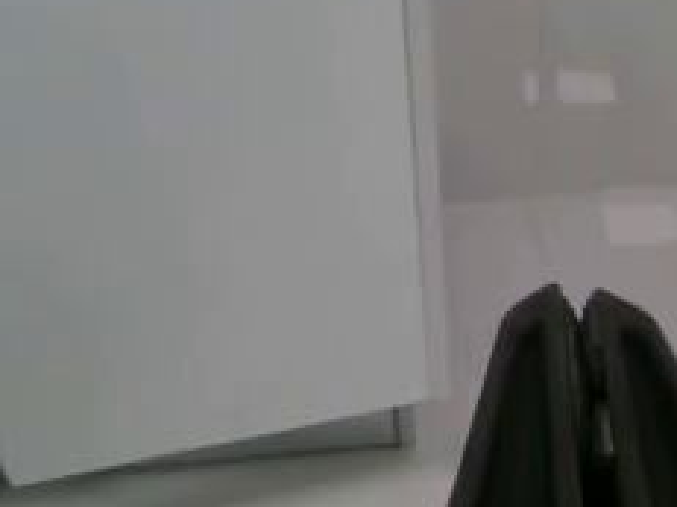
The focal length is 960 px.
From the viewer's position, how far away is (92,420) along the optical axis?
932mm

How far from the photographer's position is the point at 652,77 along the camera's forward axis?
1.354 m

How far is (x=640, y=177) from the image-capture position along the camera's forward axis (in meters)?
1.409

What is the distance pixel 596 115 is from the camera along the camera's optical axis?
54.64 inches

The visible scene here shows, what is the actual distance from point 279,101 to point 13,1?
0.187 m

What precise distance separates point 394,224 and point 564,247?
50.9cm

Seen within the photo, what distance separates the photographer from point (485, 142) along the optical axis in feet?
4.625

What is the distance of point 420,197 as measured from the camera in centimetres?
79.2

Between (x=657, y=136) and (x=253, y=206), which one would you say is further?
(x=657, y=136)

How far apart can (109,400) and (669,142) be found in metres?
0.911

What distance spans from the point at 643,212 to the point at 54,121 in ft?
2.659

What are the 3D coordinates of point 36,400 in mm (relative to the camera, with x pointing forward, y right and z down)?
(925, -269, 137)

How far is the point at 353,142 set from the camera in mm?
763

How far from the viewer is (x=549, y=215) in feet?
4.288

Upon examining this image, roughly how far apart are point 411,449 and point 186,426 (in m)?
0.226

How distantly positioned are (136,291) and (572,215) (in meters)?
0.672

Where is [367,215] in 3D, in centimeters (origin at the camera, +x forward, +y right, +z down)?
(79.8, 2.7, -3.0)

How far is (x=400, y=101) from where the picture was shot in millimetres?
746

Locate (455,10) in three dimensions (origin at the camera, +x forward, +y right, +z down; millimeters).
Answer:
(1289, 160, -320)
